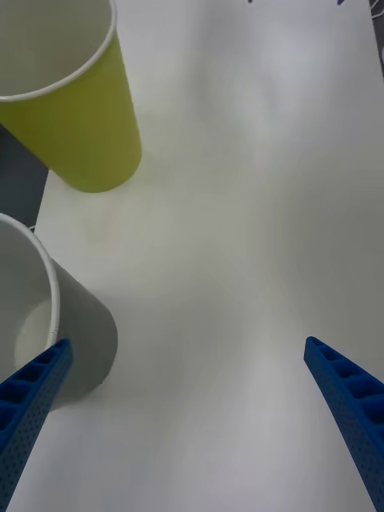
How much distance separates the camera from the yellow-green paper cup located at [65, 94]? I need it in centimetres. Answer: around 33.6 centimeters
